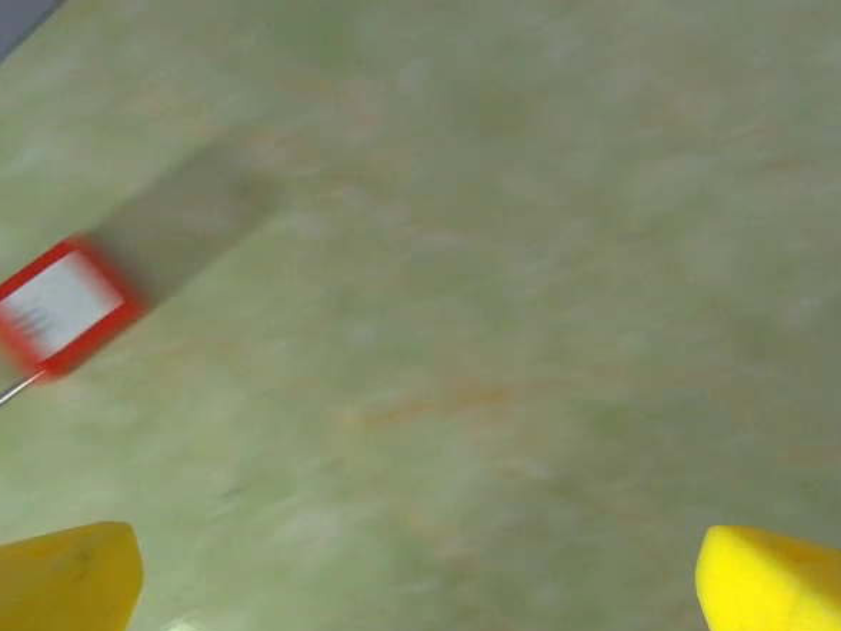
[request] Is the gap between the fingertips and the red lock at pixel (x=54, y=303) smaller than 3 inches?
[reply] no
